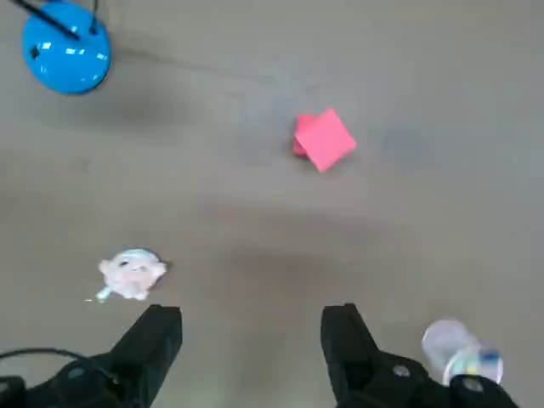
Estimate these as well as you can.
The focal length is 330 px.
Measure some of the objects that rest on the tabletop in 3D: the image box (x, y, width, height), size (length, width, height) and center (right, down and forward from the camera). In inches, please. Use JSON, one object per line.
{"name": "white cartoon face figurine", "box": [99, 249, 68, 51], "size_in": [3.5, 2.7, 3.4], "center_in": [-9.1, 4.1, 21.9]}

